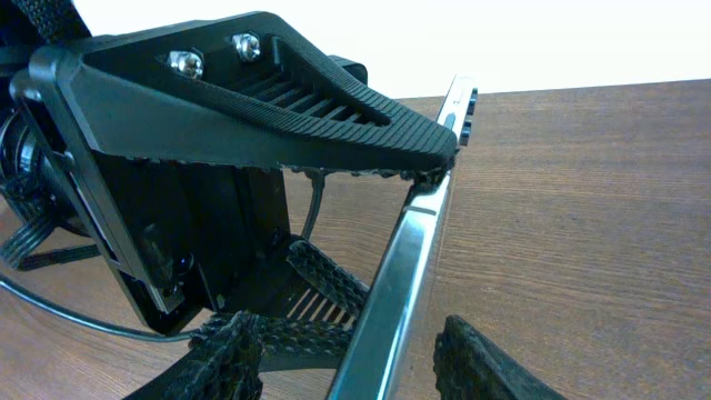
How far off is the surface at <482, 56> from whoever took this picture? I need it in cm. 40.2 centimetres
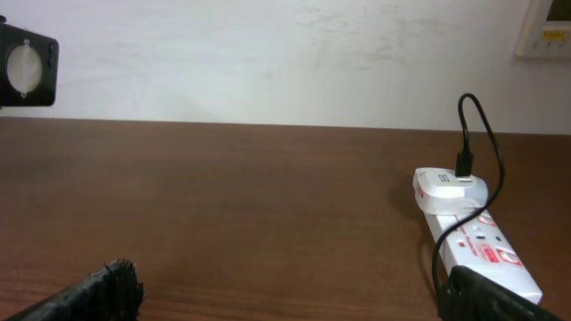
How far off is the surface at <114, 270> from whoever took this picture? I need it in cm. 8.5 centimetres
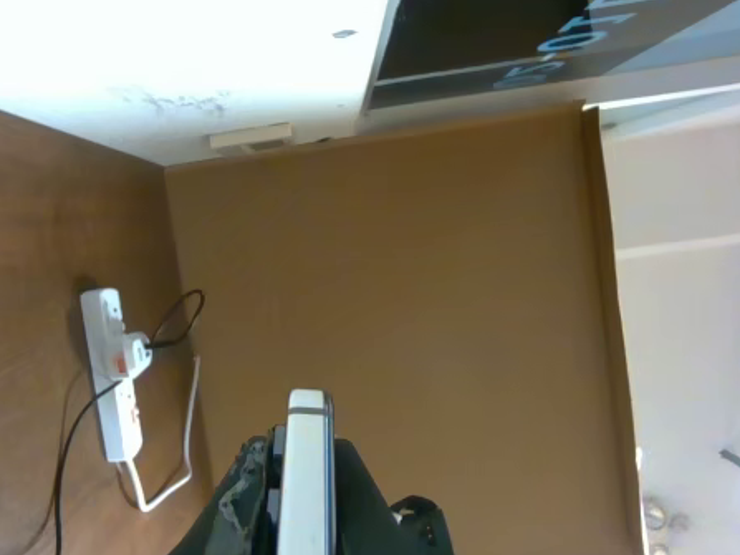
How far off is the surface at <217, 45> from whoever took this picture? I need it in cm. 40.3 centimetres
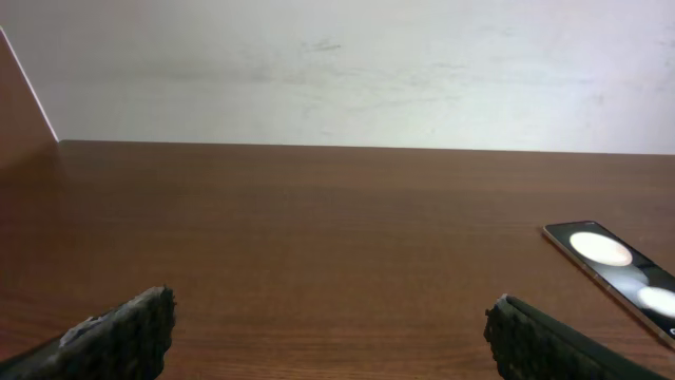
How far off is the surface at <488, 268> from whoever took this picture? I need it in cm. 35.3 centimetres
